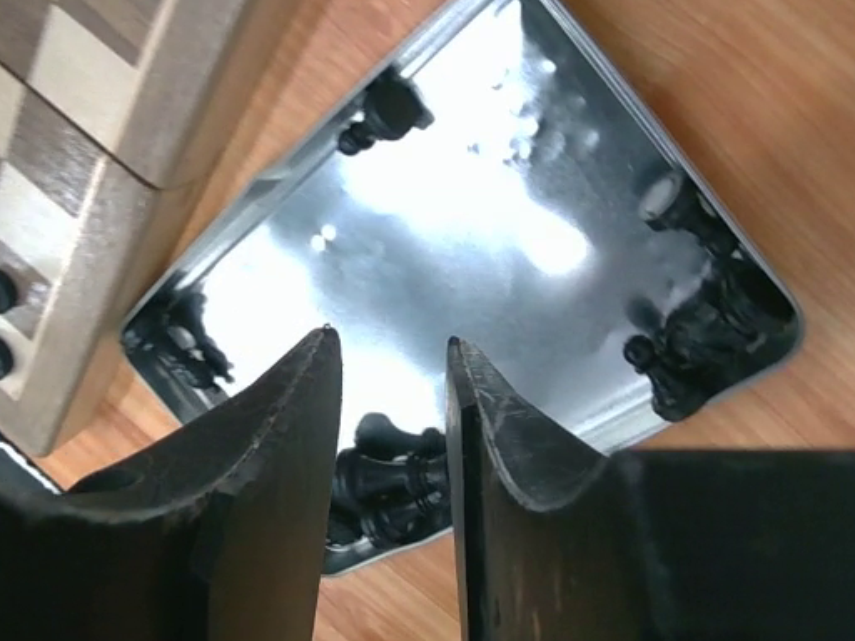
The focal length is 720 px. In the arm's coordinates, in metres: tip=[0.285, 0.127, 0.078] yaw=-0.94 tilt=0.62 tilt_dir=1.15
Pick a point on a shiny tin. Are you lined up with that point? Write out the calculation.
Shiny tin: pixel (470, 199)
Spot straight below the gripper: (473, 253)
Error right in the image ≈ -0.002 m
Error up in the image ≈ 0.016 m
Image right, in the arm's axes = (cos(yaw), sin(yaw)) = (cos(-0.94), sin(-0.94)) = (0.590, -0.808)
Image up, in the arm's axes = (-sin(yaw), cos(yaw)) = (0.808, 0.590)
Move = error right × image right + error up × image up = -0.002 × (0.590, -0.808) + 0.016 × (0.808, 0.590) = (0.012, 0.011) m
New position = tip + move = (0.285, 0.127) + (0.012, 0.011) = (0.297, 0.138) m
Length of the move = √(0.012² + 0.011²) = 0.016 m
Lined up (within 0.02 m)? 0.016 < 0.02, so yes
